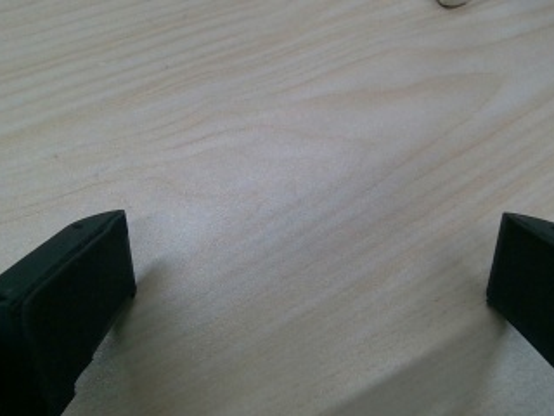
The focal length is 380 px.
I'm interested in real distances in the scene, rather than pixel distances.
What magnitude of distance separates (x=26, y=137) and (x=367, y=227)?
113 millimetres

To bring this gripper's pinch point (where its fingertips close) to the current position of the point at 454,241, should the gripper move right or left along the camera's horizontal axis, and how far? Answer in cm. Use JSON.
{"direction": "right", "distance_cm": 4.1}

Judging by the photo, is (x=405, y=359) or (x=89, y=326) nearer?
(x=89, y=326)

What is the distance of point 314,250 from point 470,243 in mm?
45

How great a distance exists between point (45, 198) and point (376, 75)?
0.116m

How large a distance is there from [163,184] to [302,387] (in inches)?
2.73

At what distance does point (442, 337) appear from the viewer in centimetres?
9.6

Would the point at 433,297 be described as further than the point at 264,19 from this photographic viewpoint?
No

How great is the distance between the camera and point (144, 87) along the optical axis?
0.430 ft

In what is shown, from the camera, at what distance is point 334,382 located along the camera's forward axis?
0.092 metres

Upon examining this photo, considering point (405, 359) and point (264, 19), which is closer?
point (405, 359)

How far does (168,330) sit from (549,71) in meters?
0.155

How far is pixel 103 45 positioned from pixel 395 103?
109mm

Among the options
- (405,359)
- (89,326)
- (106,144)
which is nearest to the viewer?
(89,326)

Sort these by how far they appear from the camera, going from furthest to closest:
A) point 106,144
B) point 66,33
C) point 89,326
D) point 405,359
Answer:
point 66,33, point 106,144, point 405,359, point 89,326

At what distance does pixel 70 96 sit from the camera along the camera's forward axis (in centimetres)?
13.0

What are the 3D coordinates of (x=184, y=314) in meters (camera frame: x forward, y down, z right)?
(0.099, 0.028, -0.024)

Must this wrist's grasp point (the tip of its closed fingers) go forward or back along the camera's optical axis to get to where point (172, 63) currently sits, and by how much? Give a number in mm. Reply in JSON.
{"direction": "forward", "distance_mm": 22}

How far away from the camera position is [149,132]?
0.123 metres

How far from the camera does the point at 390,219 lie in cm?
11.0

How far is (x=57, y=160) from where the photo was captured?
11.9 cm

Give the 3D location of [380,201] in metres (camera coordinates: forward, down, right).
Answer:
(0.112, -0.002, 0.031)

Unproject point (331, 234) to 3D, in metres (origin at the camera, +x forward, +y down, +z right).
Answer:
(0.108, 0.008, 0.016)

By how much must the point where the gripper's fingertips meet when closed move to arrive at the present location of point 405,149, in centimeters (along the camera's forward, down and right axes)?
(0.7, -2.6, 3.1)

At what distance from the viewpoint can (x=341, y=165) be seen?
0.118 metres

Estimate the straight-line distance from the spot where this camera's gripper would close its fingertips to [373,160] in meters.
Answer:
0.031

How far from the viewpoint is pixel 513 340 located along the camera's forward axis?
96 millimetres
